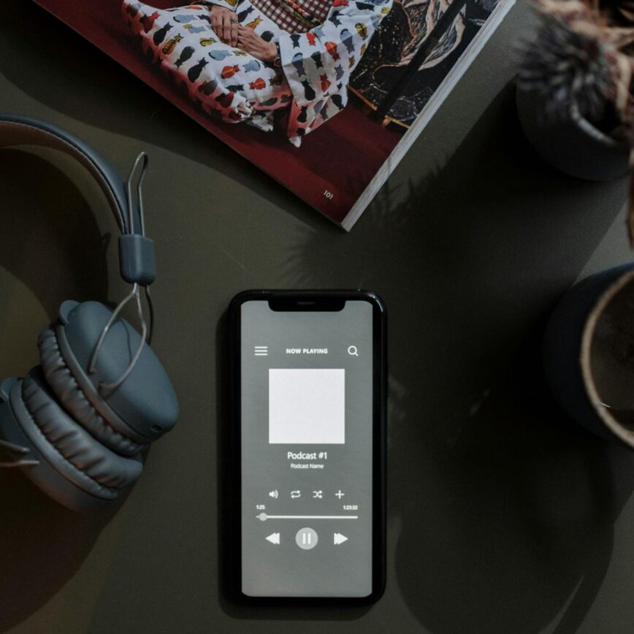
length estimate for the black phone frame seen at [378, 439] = 14.6 cm
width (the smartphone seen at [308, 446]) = 7.1 cm
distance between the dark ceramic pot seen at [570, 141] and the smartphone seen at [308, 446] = 18.0 cm
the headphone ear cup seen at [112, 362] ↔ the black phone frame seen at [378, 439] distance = 12.9 cm
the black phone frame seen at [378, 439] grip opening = 7.2 cm
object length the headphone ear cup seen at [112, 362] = 6.8 cm
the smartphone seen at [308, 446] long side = 14.6 cm
